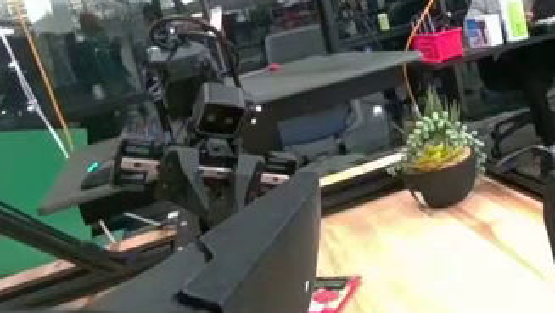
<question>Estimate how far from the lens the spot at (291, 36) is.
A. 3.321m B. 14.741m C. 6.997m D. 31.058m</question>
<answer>A</answer>
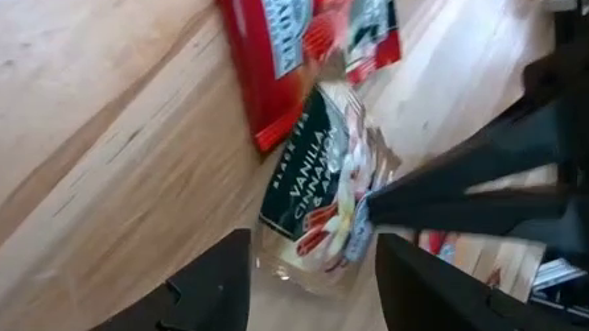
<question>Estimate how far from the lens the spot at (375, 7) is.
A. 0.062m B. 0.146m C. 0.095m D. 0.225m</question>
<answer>B</answer>
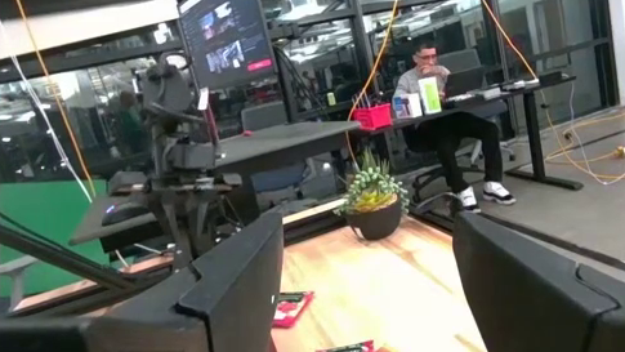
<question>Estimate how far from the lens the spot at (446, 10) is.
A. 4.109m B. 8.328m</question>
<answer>A</answer>
